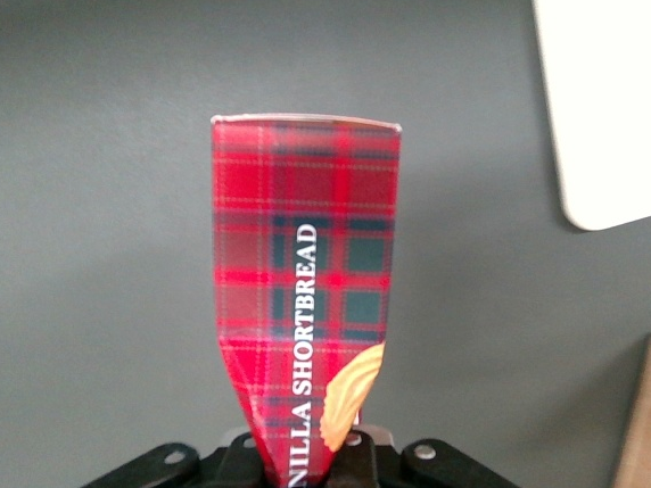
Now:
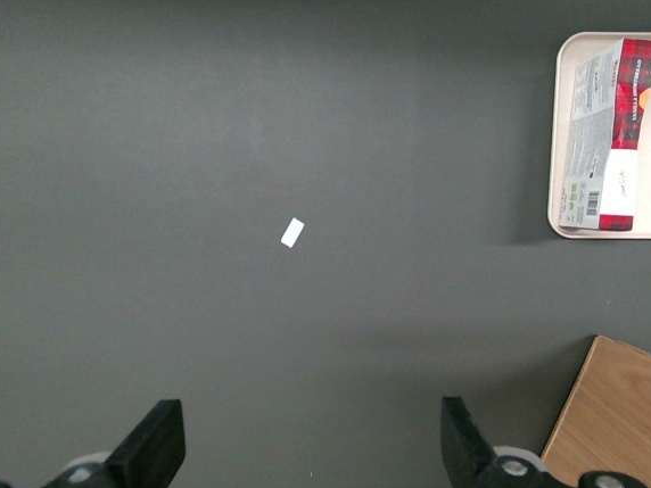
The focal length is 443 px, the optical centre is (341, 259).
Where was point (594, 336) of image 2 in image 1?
[649, 335]
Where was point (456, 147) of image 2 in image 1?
[423, 153]
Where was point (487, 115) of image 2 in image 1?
[454, 97]
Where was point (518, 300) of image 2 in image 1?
[548, 321]
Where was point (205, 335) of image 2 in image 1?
hidden
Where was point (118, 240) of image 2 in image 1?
[23, 394]
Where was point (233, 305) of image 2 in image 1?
[197, 427]
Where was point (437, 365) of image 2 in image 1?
[466, 422]
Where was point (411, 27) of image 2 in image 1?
[315, 1]
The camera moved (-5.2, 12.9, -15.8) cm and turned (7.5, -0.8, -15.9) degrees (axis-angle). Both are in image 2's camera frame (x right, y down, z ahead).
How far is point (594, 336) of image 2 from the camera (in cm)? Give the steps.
Match in image 1: (649, 335)
Lens distortion: small
Without the rotation = (649, 335) rotated by (-7.5, 0.8, 15.9) degrees = (630, 485)
Parallax in y = 485 - 336 = 149 px
Pixels from centre = 485 - 259 = 226 px
Depth = (focal length * move down - pixels from centre * move ahead) / parallax = (443 * 12.9 - 226 * (-15.8)) / 149 = (5714.7 - (-3570.8)) / 149 = 9285.5 / 149 = 62.3 cm
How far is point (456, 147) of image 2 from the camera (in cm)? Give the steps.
Match in image 1: (423, 153)
Lens distortion: small
Without the rotation = (423, 153) rotated by (-7.5, 0.8, 15.9) degrees = (445, 239)
Parallax in y = 239 - 147 = 92 px
Pixels from centre = 239 - 259 = -20 px
Depth = (focal length * move down - pixels from centre * move ahead) / parallax = (443 * 12.9 - (-20) * (-15.8)) / 92 = (5714.7 - 316) / 92 = 5398.7 / 92 = 58.7 cm
